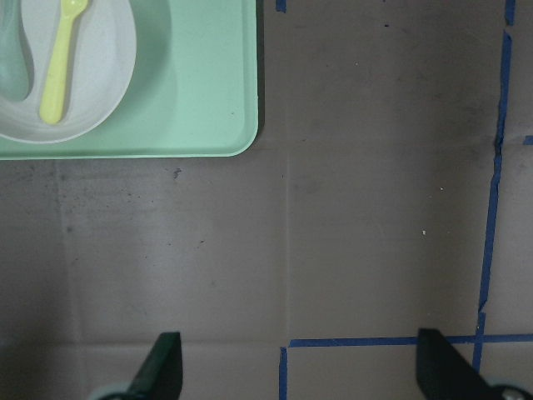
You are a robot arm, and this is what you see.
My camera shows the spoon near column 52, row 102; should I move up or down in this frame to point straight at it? up
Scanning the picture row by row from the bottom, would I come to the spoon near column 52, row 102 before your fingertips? no
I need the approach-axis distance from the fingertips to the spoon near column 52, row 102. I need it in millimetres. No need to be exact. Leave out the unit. 249
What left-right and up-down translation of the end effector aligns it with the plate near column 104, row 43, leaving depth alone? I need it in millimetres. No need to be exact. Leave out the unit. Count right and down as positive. -181, -193
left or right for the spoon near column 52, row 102 left
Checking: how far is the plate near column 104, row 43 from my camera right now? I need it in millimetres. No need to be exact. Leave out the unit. 393
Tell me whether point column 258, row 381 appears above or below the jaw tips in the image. below
